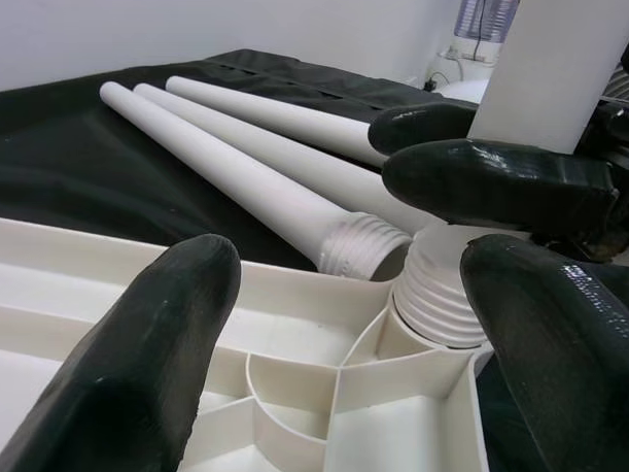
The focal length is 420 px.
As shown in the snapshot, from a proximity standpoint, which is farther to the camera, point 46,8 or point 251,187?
point 46,8

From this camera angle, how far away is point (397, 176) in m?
0.143

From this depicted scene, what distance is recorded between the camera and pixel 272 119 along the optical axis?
1.287 feet

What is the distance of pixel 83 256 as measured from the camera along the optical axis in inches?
8.75

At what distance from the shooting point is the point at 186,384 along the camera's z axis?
0.226ft

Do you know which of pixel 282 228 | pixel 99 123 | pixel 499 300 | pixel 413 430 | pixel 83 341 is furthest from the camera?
pixel 99 123

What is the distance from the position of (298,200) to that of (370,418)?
0.422 feet

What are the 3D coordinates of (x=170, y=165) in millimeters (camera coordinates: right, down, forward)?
(-114, -56, 331)

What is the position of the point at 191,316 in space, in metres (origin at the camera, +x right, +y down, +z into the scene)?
(-0.020, 0.013, 0.070)

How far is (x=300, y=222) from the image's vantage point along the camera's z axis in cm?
23.7

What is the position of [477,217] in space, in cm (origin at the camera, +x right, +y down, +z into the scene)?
(5.4, -0.6, 13.8)

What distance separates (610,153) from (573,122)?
0.70 inches

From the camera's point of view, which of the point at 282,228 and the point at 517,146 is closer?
the point at 517,146

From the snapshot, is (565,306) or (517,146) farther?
(517,146)

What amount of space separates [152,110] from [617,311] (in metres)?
0.385

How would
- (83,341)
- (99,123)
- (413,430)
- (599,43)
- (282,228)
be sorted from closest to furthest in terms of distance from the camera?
1. (83,341)
2. (599,43)
3. (413,430)
4. (282,228)
5. (99,123)

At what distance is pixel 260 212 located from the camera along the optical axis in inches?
10.38

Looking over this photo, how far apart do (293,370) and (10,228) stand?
178mm

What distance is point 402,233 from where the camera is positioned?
0.212m

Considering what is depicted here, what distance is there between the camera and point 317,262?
22.8cm

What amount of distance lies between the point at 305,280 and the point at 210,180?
143mm

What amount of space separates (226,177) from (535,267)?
0.786 feet

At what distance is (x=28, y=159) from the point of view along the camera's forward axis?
0.328 m
